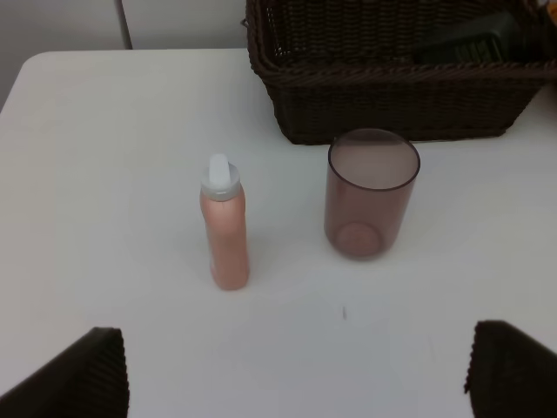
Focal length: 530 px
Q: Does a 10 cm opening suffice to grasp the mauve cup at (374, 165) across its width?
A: Yes
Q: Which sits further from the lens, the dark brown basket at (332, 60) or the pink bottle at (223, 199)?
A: dark brown basket
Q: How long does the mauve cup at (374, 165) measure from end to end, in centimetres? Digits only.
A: 10.7
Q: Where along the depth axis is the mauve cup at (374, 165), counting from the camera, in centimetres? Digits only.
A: 43.8
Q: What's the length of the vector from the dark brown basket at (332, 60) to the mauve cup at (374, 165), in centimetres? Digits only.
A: 25.2
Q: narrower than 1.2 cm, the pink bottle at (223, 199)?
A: No
